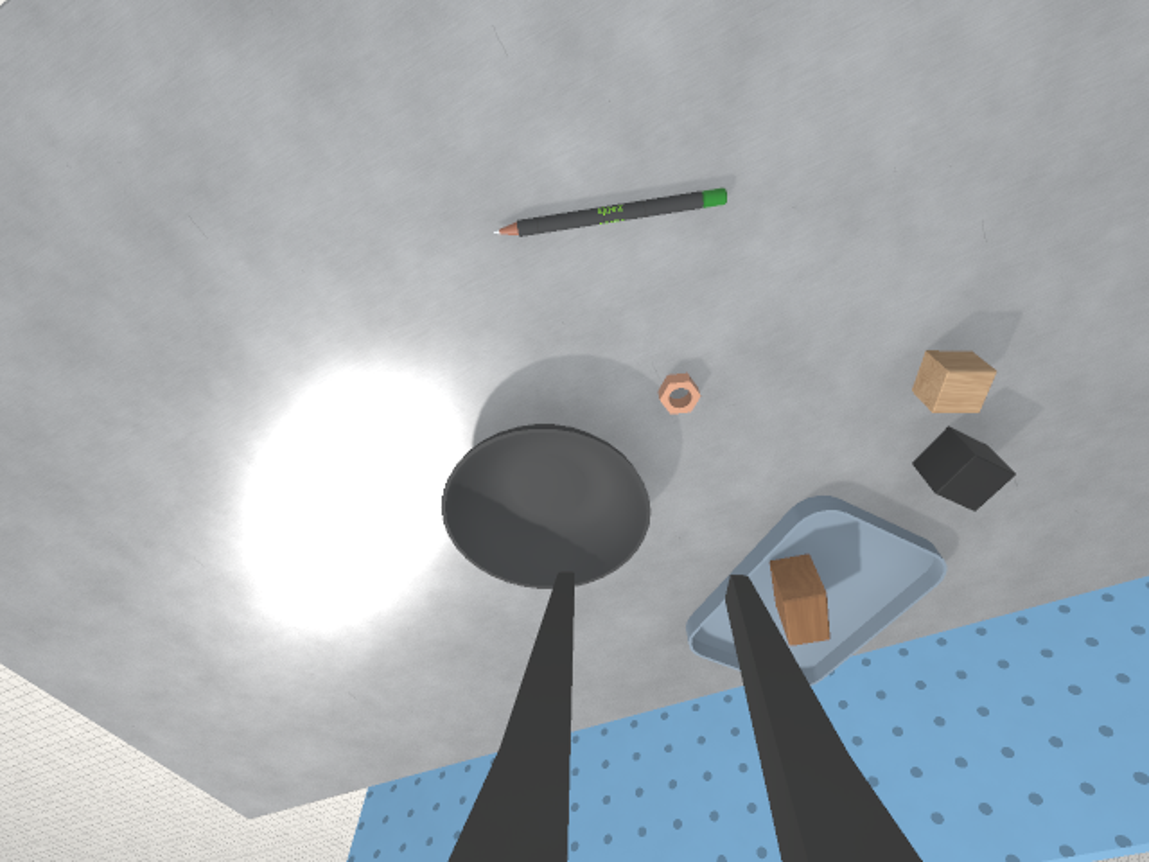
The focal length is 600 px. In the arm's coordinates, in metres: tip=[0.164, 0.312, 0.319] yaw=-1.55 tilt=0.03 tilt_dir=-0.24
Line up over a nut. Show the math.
Nut: pixel (679, 403)
Going straight down, the gripper lands at: (609, 249)
Offset right in the picture ≈ 0.056 m
Offset up in the picture ≈ -0.110 m
Picture right, in the arm's axes = (cos(yaw), sin(yaw)) = (cos(-1.55), sin(-1.55)) = (0.021, -1.000)
Picture up, in the arm's axes = (-sin(yaw), cos(yaw)) = (1.000, 0.021)
Move = offset right × picture right + offset up × picture up = 0.056 × (0.021, -1.000) + (-0.110) × (1.000, 0.021) = (-0.109, -0.058) m
Target = tip + move = (0.164, 0.312) + (-0.109, -0.058) = (0.055, 0.254) m
Distance to move = √((-0.109)² + (-0.058)²) = 0.123 m
Lined up already (within 0.02 m)? 0.123 ≥ 0.02, so no
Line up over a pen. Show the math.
Pen: pixel (616, 212)
Going straight down, the gripper lands at: (609, 249)
Offset right in the picture ≈ 0.003 m
Offset up in the picture ≈ 0.026 m
Picture right, in the arm's axes = (cos(yaw), sin(yaw)) = (cos(-1.55), sin(-1.55)) = (0.021, -1.000)
Picture up, in the arm's axes = (-sin(yaw), cos(yaw)) = (1.000, 0.021)
Move = offset right × picture right + offset up × picture up = 0.003 × (0.021, -1.000) + 0.026 × (1.000, 0.021) = (0.026, -0.002) m
Target = tip + move = (0.164, 0.312) + (0.026, -0.002) = (0.190, 0.310) m
Distance to move = √(0.026² + (-0.002)²) = 0.026 m
Lined up already (within 0.02 m)? 0.026 ≥ 0.02, so no
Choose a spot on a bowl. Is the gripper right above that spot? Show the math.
Bowl: pixel (546, 505)
Going straight down, the gripper lands at: (609, 249)
Offset right in the picture ≈ -0.044 m
Offset up in the picture ≈ -0.212 m
Picture right, in the arm's axes = (cos(yaw), sin(yaw)) = (cos(-1.55), sin(-1.55)) = (0.021, -1.000)
Picture up, in the arm's axes = (-sin(yaw), cos(yaw)) = (1.000, 0.021)
Move = offset right × picture right + offset up × picture up = -0.044 × (0.021, -1.000) + (-0.212) × (1.000, 0.021) = (-0.213, 0.040) m
Target = tip + move = (0.164, 0.312) + (-0.213, 0.040) = (-0.049, 0.352) m
Distance to move = √((-0.213)² + 0.040²) = 0.217 m
Lined up (within 0.02 m)? 0.217 ≥ 0.02, so no
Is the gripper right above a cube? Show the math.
Cube: pixel (954, 381)
Going straight down, the gripper lands at: (609, 249)
Offset right in the picture ≈ 0.232 m
Offset up in the picture ≈ -0.076 m
Picture right, in the arm's axes = (cos(yaw), sin(yaw)) = (cos(-1.55), sin(-1.55)) = (0.021, -1.000)
Picture up, in the arm's axes = (-sin(yaw), cos(yaw)) = (1.000, 0.021)
Move = offset right × picture right + offset up × picture up = 0.232 × (0.021, -1.000) + (-0.076) × (1.000, 0.021) = (-0.071, -0.234) m
Target = tip + move = (0.164, 0.312) + (-0.071, -0.234) = (0.093, 0.078) m
Distance to move = √((-0.071)² + (-0.234)²) = 0.245 m
Lined up (within 0.02 m)? 0.245 ≥ 0.02, so no
